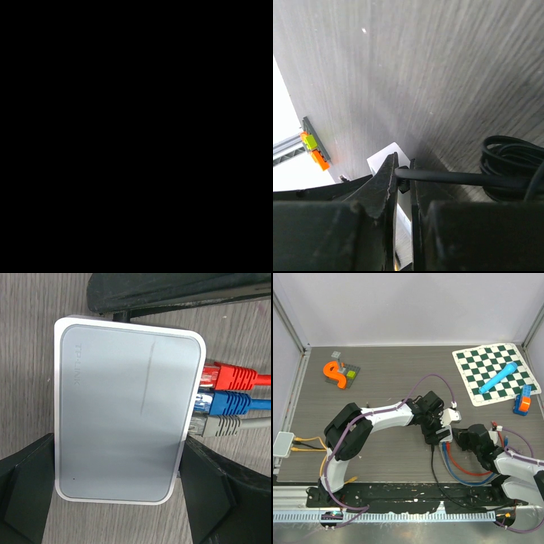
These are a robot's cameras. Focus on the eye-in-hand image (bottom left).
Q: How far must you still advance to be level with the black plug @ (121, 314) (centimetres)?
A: 2
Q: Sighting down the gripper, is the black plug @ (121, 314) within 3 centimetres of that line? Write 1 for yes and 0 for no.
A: 0
